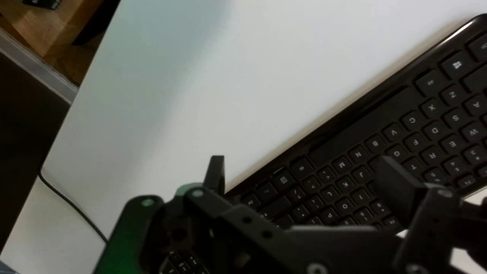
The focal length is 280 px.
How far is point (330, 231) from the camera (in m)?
0.096
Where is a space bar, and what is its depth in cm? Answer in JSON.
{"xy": [394, 107], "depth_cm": 25.8}
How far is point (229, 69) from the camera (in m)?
0.292
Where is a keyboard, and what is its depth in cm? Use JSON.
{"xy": [416, 121], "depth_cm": 25.4}
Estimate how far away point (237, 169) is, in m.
0.320
